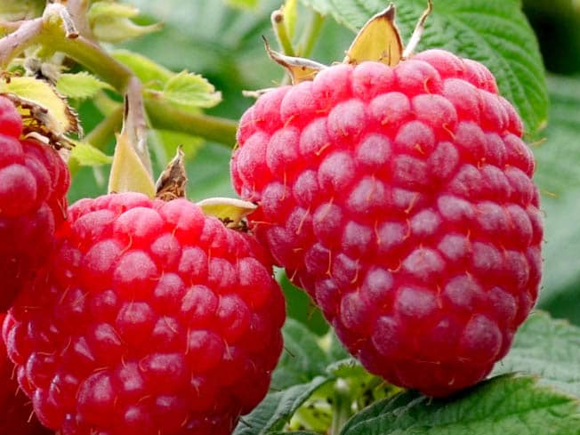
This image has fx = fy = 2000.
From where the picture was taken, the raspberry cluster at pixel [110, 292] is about fourteen centimetres away.
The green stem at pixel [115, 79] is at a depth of sixteen centimetres.
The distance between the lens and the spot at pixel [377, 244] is fourteen centimetres.
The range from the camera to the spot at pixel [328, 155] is fourteen centimetres.
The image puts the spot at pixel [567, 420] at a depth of thirteen centimetres.
